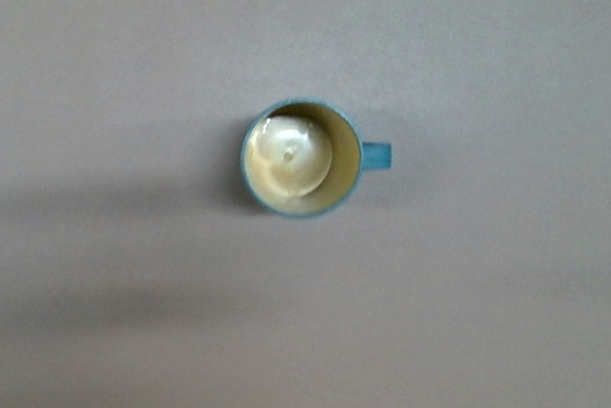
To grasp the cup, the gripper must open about 96 millimeters.
